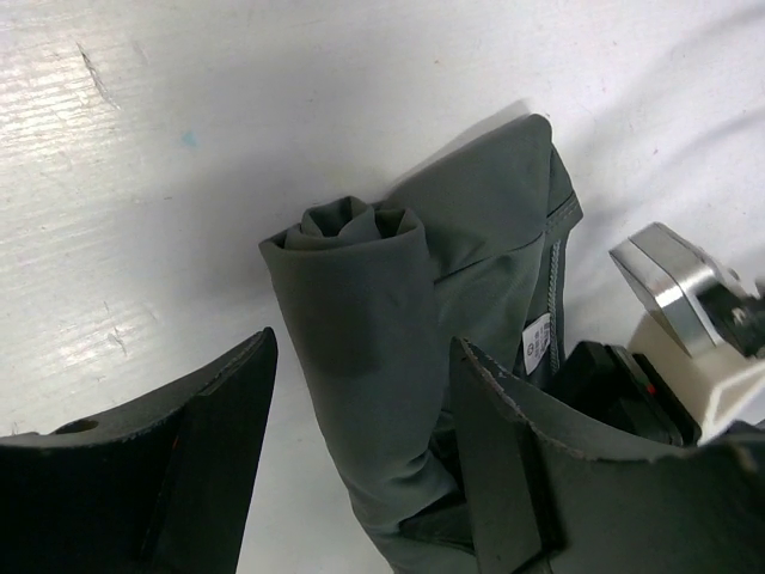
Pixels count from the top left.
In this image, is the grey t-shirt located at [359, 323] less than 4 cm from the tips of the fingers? yes
